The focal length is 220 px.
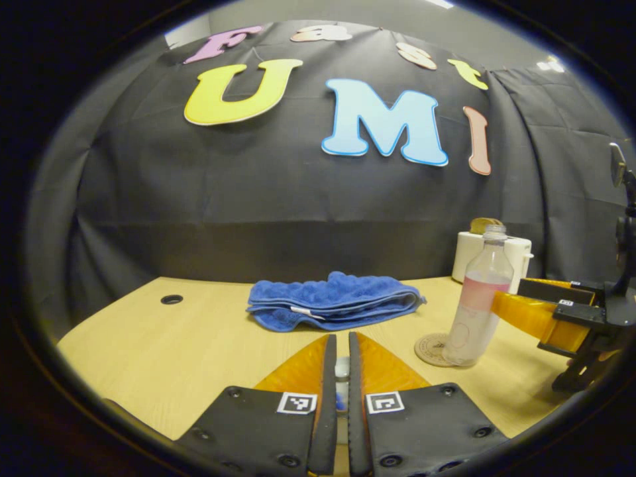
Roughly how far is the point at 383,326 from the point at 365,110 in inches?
24.06

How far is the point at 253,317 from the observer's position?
36.9 cm

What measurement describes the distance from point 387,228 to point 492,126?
649mm

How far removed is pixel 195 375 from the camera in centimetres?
18.0

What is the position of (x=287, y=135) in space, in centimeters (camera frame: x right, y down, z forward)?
(-8.6, -29.9, 48.3)

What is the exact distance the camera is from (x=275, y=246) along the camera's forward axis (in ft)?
1.691

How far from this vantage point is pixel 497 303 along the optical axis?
5.88 inches

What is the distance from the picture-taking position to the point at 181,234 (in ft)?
1.586

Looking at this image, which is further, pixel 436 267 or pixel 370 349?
pixel 436 267

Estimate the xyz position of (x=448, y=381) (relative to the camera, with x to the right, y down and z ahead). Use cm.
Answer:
(15.2, 19.9, 16.2)

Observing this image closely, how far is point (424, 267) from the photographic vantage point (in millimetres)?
552

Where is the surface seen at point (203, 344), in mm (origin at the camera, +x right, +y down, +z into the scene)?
(-185, 182, 256)

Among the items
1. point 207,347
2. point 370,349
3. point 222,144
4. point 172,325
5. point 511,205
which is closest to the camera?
point 370,349

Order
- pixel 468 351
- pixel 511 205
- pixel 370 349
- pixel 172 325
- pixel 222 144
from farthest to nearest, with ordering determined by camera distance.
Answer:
pixel 511 205
pixel 222 144
pixel 172 325
pixel 468 351
pixel 370 349

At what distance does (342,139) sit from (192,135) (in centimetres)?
41.5

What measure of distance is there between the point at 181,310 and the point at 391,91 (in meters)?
0.857

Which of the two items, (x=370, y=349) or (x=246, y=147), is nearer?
(x=370, y=349)

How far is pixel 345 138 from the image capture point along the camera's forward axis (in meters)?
0.495

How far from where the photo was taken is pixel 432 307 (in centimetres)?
37.6

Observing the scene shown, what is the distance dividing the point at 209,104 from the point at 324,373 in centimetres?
69.2

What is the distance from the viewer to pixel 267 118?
47.1 cm

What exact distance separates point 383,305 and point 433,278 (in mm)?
292

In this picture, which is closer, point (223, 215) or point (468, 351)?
point (468, 351)
